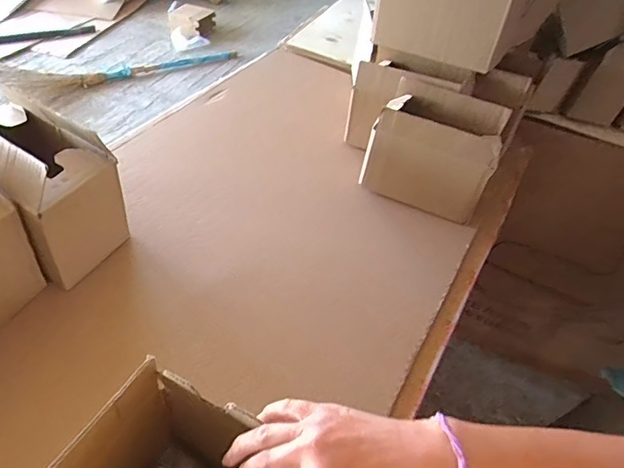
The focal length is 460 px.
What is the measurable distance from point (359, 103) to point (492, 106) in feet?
0.807

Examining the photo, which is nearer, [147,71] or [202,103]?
[202,103]

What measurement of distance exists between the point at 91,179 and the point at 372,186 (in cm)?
49.8

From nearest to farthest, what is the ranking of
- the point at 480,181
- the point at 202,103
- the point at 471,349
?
the point at 480,181 → the point at 202,103 → the point at 471,349

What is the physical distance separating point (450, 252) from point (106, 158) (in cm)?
59.7

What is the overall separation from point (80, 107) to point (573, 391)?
2.325 meters

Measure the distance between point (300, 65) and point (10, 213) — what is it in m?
0.867

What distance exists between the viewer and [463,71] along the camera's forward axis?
86.1cm

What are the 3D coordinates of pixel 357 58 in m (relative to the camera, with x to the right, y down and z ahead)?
(0.113, -0.443, 1.143)

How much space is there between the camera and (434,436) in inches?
13.06

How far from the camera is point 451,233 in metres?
0.859

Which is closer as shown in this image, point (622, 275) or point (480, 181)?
point (480, 181)

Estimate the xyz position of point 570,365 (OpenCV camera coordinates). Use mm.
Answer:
(778, 391, 1526)

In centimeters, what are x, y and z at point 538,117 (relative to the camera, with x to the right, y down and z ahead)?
(53.9, -28.3, 115.0)

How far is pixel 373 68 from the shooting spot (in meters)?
0.833

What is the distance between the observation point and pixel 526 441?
33.3 centimetres

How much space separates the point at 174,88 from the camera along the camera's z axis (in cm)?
241.5

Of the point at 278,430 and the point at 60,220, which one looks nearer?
the point at 278,430

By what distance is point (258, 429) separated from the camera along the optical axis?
345mm

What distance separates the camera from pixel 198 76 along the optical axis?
8.207ft

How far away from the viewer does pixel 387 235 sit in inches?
34.20

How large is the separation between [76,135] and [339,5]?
1239 millimetres

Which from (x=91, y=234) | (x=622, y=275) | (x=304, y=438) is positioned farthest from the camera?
(x=622, y=275)
